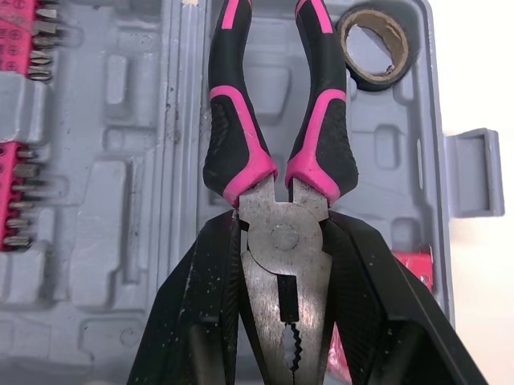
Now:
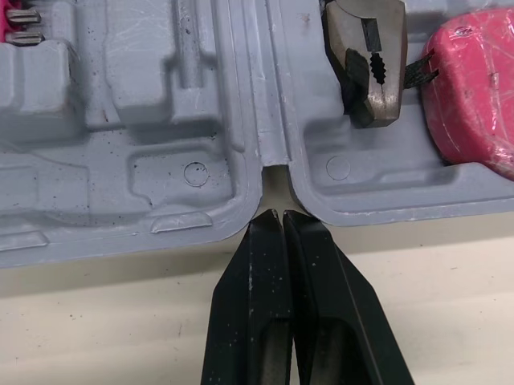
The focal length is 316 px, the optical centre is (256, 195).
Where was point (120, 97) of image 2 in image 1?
[76, 298]
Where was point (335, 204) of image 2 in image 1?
out of view
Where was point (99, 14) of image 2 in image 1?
[73, 212]
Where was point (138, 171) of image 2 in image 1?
[87, 332]
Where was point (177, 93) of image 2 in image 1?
[119, 288]
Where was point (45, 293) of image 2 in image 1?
out of view
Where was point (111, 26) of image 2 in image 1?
[76, 244]
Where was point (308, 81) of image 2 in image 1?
hidden
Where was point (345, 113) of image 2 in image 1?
hidden
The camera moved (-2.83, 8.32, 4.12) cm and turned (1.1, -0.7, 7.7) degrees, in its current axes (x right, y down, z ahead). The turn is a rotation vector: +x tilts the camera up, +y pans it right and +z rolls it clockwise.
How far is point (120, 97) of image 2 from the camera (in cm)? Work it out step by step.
Match in image 1: (76, 298)
Lens distortion: small
Corrected for the turn = (76, 298) rotated by (-1.1, 0.7, -7.7) degrees = (96, 327)
Shift in y = 327 - 97 = 230 px
Pixels from centre = 327 - 195 = 132 px
Depth = (focal length * move down - pixels from centre * move ahead) / shift = (316 * 8.32 - 132 * 4.12) / 230 = (2629.12 - 543.84) / 230 = 2085.28 / 230 = 9.1 cm
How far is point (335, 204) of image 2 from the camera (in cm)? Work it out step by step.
Match in image 1: out of view, so can't triangulate
Depth: about 8.7 cm
